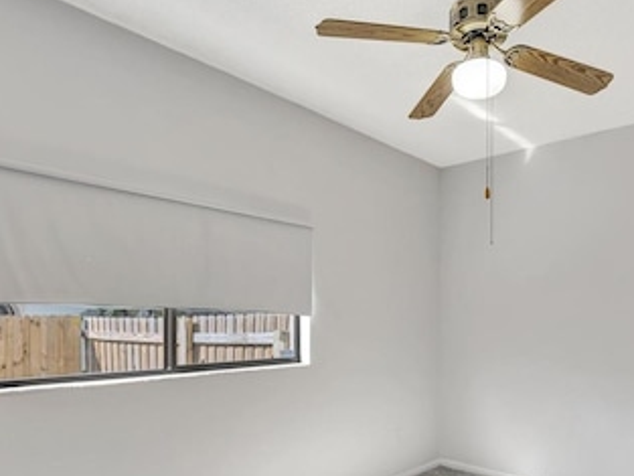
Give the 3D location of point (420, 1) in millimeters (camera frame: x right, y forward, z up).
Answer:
(454, 2213, 957)

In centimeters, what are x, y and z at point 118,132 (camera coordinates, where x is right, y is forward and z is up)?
(-86, 267, 45)

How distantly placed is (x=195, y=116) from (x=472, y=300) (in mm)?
2431

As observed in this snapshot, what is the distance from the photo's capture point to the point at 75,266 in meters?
2.45

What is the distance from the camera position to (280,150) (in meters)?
3.28

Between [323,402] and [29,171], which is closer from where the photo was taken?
[29,171]

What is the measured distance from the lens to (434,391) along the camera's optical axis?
13.5 ft

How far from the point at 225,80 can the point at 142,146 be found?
65 cm

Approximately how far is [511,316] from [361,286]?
1.21m

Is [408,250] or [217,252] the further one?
[408,250]

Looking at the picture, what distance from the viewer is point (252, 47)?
2.77m

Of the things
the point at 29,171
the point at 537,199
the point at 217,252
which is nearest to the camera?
the point at 29,171

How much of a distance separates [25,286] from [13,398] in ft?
1.46

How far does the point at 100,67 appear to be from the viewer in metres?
2.67

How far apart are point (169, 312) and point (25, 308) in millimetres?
618

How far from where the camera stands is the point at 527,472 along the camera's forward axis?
135 inches

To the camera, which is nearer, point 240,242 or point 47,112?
point 47,112

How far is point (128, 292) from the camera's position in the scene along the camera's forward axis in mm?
2585

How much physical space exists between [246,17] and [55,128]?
0.94 metres

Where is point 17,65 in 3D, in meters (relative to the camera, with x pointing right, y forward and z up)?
(-1.14, 2.45, 0.65)

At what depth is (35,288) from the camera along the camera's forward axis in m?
2.33

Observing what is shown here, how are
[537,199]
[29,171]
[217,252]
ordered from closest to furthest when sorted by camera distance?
[29,171], [217,252], [537,199]

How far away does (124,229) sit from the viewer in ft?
8.59
